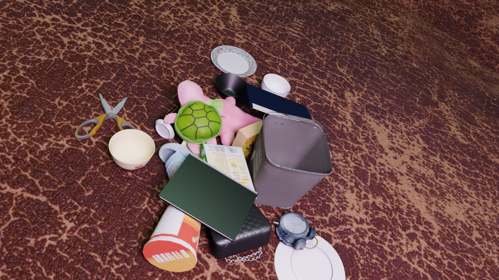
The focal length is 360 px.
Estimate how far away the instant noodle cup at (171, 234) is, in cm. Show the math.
Opposite edges: (190, 216), (160, 268)
Physical span ≈ 14.5 cm
Span in the image = √((190 − 160)² + (268 − 216)²) = 60 px
Distance from the camera = focal length × physical span ÷ span in the image = 360 × 14.5 ÷ 60 = 87.0 cm
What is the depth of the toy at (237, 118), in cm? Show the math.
Opposite edges: (229, 96), (229, 145)
Physical span ≈ 16.0 cm
Span in the image = 145 − 96 = 49 px
Distance from the camera = focal length × physical span ÷ span in the image = 360 × 16.0 ÷ 49 = 117.6 cm
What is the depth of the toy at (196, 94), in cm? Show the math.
Opposite edges: (186, 80), (197, 154)
Physical span ≈ 22.0 cm
Span in the image = √((197 − 186)² + (154 − 80)²) = 75 px
Distance from the camera = focal length × physical span ÷ span in the image = 360 × 22.0 ÷ 75 = 105.6 cm
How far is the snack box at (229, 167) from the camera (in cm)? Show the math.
Opposite edges: (200, 156), (256, 191)
Physical span ≈ 18.1 cm
Span in the image = √((256 − 200)² + (191 − 156)²) = 66 px
Distance from the camera = focal length × physical span ÷ span in the image = 360 × 18.1 ÷ 66 = 98.7 cm
